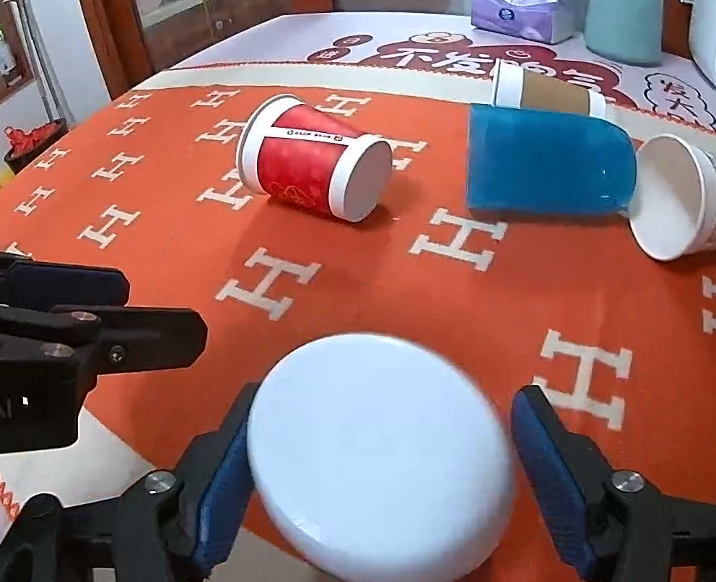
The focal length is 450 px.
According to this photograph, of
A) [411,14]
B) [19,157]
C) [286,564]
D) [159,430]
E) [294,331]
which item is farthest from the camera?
[19,157]

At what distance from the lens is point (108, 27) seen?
1007mm

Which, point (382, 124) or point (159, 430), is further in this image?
point (382, 124)

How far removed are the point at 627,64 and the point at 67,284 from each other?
0.64 m

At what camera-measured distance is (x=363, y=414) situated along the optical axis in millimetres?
93

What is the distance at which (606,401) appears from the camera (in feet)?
0.56

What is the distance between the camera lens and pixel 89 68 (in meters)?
1.27

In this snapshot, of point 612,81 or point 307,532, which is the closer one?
point 307,532

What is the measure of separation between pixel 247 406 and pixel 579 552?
8.1 cm

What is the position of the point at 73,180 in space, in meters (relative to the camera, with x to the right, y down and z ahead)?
(-0.310, -0.117, 0.398)

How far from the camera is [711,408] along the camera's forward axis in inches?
6.14

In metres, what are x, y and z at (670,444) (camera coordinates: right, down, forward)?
(0.136, 0.069, 0.151)

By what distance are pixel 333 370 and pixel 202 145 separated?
35.8cm

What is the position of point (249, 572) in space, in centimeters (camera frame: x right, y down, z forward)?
(-4.5, 11.0, 14.5)

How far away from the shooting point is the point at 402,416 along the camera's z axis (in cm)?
9.2

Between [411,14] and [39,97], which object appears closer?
[411,14]

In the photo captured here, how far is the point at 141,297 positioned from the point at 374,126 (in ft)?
0.78

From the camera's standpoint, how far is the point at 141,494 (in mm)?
71

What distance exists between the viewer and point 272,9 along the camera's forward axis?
5.651 ft

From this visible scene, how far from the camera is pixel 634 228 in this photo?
239 mm

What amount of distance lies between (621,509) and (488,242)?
0.659ft

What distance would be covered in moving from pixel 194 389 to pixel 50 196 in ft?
1.12

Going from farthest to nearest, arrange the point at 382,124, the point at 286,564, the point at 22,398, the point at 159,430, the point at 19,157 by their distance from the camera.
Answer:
the point at 19,157, the point at 382,124, the point at 159,430, the point at 286,564, the point at 22,398
